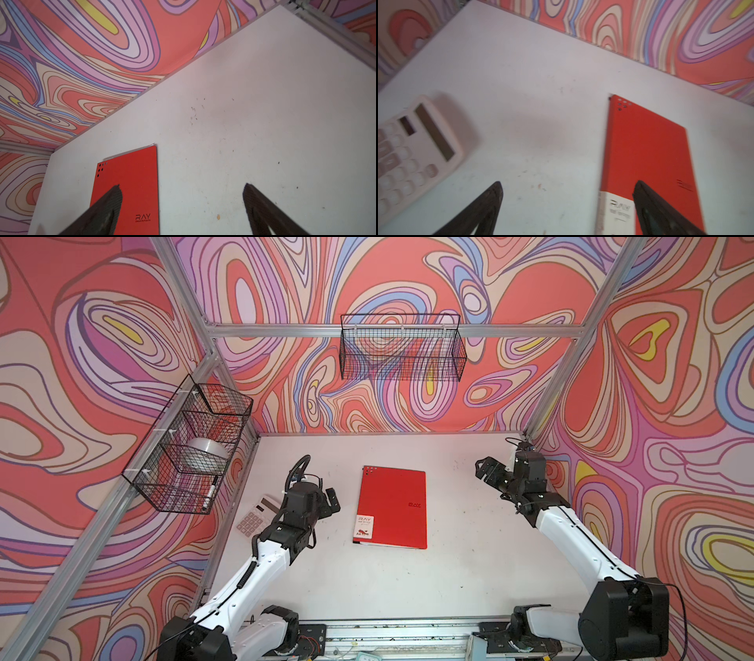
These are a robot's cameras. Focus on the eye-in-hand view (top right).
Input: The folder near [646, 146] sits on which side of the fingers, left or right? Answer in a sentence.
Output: To center on the folder near [646, 146], the arm must translate right.
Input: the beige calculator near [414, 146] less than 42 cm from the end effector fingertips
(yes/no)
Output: Yes.
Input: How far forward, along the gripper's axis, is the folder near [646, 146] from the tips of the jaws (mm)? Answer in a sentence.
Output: Only counting the approach direction, the folder near [646, 146] is forward of the fingertip plane by 189 mm.
